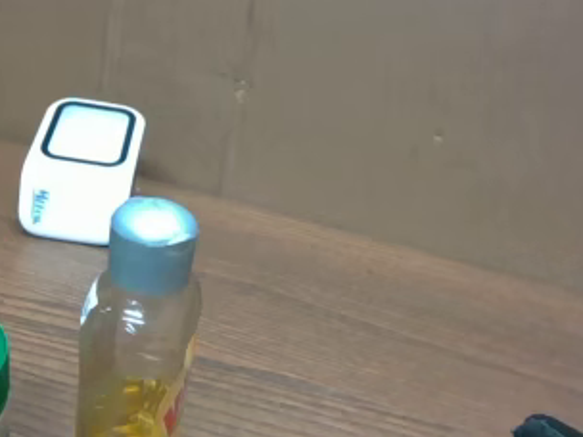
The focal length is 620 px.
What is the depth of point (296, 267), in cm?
54.4
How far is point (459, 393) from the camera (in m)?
0.418
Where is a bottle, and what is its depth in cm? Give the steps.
Location: (144, 301)
Opposite edges: (79, 375), (183, 391)
Span in pixels = √((183 - 79)² + (391 - 375)²) = 105 px
Actual span ≈ 3.9 cm
Distance = focal length × actual span / span in pixels = 620 × 3.9 / 105 = 23.0 cm
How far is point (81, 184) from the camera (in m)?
0.502
